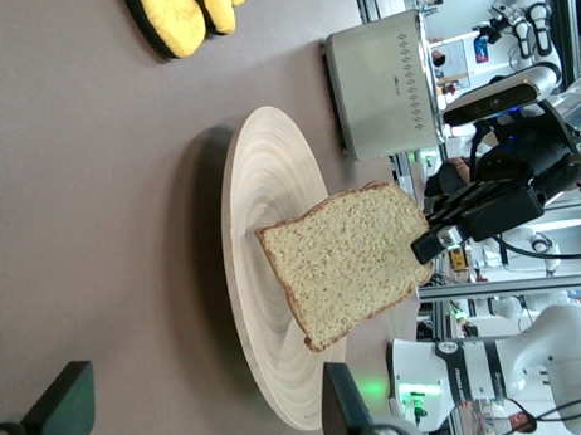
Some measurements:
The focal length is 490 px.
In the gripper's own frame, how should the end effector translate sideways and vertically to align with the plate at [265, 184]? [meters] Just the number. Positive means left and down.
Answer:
[-0.037, -0.064]
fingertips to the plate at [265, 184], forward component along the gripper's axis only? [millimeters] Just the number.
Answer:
323
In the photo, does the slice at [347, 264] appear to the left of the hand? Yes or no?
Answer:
no
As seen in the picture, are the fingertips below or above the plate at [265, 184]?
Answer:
below
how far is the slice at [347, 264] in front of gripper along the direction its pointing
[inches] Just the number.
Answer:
11.7
